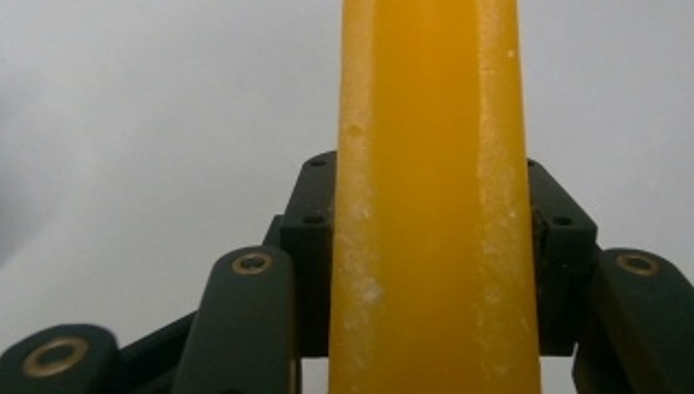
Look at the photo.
In three-dimensional space, how far apart are the spot at column 537, row 99 and the spot at column 432, row 213, in inches?
6.7 in.
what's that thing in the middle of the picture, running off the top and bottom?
it's a yellow-orange, waxy-looking bar with whitish scuffs along its sides.
Camera-wise, the spot at column 103, row 279 or the spot at column 563, row 292, which is closer?
The spot at column 563, row 292.
what depth is the spot at column 432, row 213 at
Answer in inches.
3.0 in.
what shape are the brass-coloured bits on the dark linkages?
round, like little rings
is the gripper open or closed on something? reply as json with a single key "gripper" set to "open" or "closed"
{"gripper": "closed"}
How far away does the spot at column 123, row 239 sit from the point where this was shot, in inches?
8.1 in.
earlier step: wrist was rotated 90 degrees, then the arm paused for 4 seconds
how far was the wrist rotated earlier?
90 degrees
